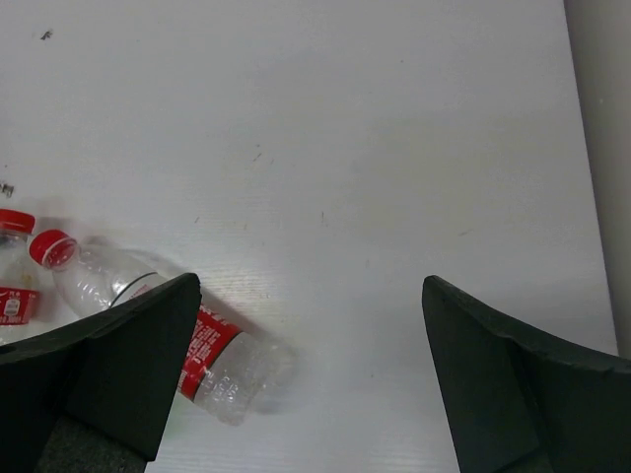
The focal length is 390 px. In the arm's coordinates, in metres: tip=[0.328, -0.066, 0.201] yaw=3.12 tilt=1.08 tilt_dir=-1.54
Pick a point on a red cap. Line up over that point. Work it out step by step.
Red cap: pixel (46, 251)
Where the gripper would land: (338, 300)
Offset right in the image ~ -0.236 m
Offset up in the image ~ 0.036 m
Image right, in the arm's axes = (cos(yaw), sin(yaw)) = (cos(3.12), sin(3.12)) = (-1.000, 0.022)
Image up, in the arm's axes = (-sin(yaw), cos(yaw)) = (-0.022, -1.000)
Move = offset right * image right + offset up * image up = -0.236 * (-1.000, 0.022) + 0.036 * (-0.022, -1.000) = (0.235, -0.041) m
Target = tip + move = (0.328, -0.066) + (0.235, -0.041) = (0.563, -0.107) m
Distance to move = sqrt(0.235**2 + (-0.041)**2) = 0.239 m
Lined up before moving (within 0.02 m)? 0.239 >= 0.02, so no
